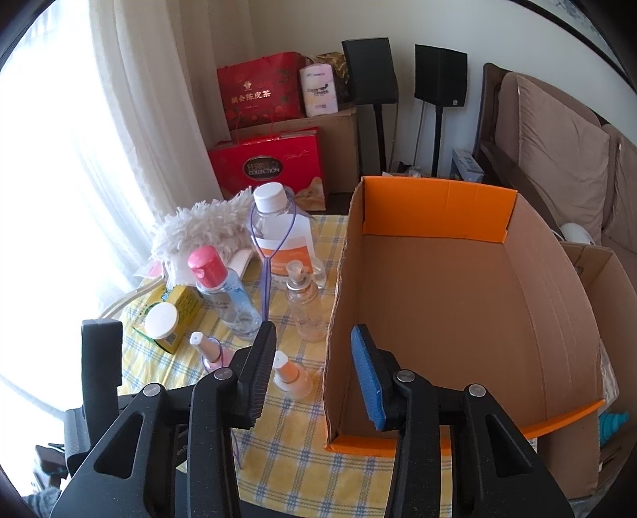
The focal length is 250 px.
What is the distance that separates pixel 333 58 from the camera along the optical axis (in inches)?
24.45

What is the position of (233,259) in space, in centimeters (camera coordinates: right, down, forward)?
(-9.8, -0.7, 29.4)

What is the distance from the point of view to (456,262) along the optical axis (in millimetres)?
298

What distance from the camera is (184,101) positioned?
41.6 cm

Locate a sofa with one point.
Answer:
(557, 159)

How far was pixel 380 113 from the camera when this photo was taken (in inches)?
27.64

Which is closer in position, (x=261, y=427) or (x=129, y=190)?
(x=261, y=427)

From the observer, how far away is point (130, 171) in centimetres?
34.4

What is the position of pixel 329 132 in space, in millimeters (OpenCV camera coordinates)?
(50, -379, 629)

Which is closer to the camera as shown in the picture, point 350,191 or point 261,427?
point 261,427

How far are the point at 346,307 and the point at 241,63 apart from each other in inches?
27.97

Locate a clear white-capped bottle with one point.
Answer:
[279,231]

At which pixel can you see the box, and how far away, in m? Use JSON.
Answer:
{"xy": [458, 303], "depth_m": 0.257}

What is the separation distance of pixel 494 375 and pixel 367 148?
0.943 m

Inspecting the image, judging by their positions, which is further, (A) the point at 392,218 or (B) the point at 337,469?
(A) the point at 392,218

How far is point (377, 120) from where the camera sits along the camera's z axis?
2.389ft

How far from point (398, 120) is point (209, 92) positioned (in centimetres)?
72.1

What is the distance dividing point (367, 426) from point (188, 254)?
0.874 feet

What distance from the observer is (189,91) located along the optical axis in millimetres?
422

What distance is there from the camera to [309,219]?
0.855 feet
